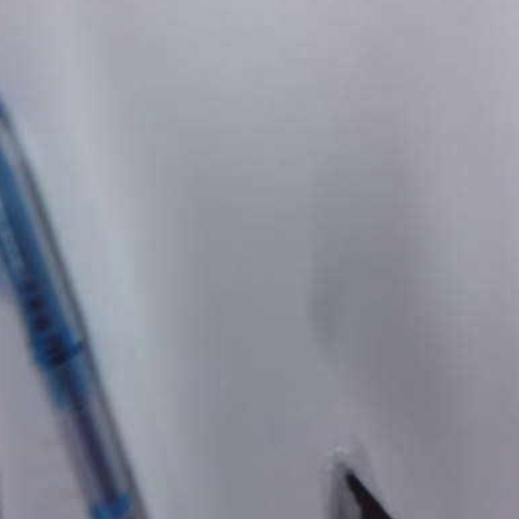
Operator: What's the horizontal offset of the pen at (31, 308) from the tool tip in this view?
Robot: Left by 3.2 cm.
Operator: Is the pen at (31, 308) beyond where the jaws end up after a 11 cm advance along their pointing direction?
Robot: No.
